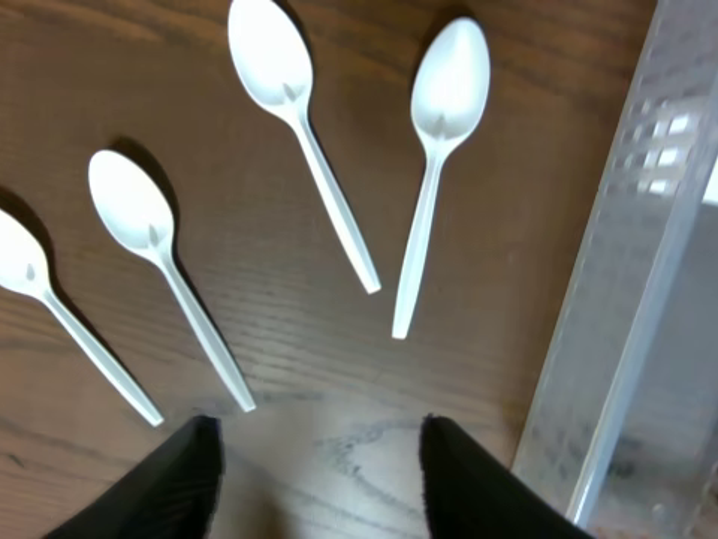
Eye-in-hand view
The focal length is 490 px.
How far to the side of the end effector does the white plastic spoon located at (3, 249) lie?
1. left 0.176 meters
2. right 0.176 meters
1
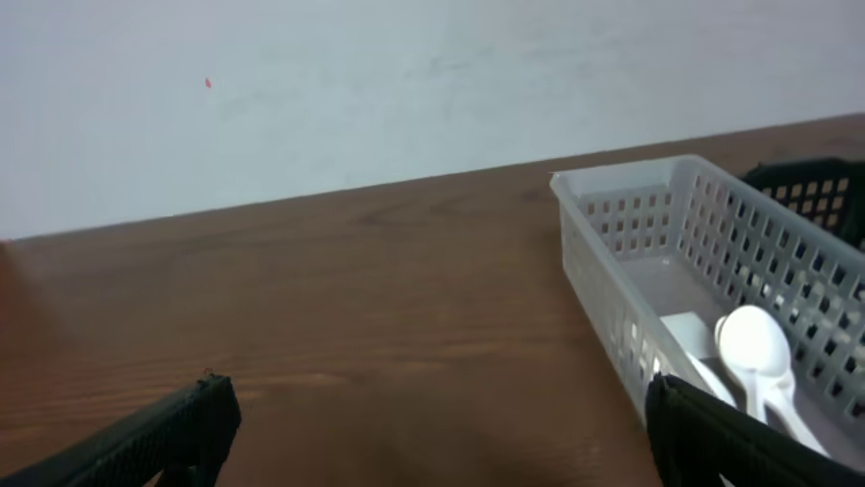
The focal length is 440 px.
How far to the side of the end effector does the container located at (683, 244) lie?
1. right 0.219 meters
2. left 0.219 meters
1
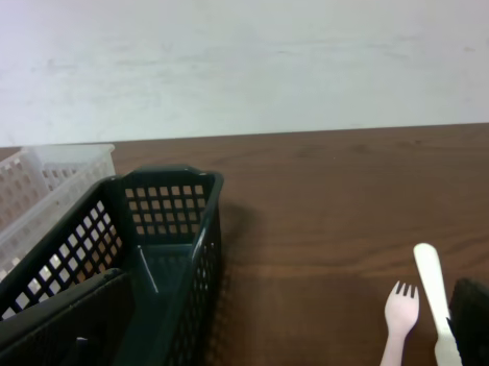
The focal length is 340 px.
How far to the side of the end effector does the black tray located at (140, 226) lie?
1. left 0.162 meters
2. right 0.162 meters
1
